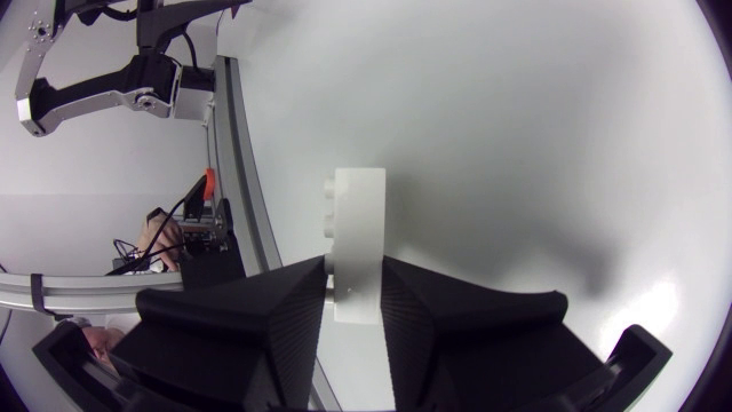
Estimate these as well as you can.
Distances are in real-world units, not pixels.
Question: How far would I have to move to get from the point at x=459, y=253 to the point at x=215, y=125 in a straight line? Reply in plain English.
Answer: Straight-line distance, the point at x=459, y=253 to the point at x=215, y=125: 31.6 centimetres.

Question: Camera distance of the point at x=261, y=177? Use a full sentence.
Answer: From the viewpoint of this photo, the point at x=261, y=177 is 26.6 centimetres away.

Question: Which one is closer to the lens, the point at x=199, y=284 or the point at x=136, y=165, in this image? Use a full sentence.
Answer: Of the point at x=199, y=284 and the point at x=136, y=165, nearest the camera position is the point at x=199, y=284.

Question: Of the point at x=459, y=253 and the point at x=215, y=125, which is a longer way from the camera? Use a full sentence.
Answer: Of the pair the point at x=459, y=253 and the point at x=215, y=125, the one farther out is the point at x=215, y=125.

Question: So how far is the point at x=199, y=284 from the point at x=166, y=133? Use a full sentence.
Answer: A straight line from the point at x=199, y=284 to the point at x=166, y=133 would be 133.0 centimetres long.

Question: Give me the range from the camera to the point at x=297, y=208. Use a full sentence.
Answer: Along the camera's viewing axis, the point at x=297, y=208 is 21.1 centimetres out.

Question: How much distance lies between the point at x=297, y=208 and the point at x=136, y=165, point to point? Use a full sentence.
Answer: The straight-line distance between the point at x=297, y=208 and the point at x=136, y=165 is 127.3 centimetres.

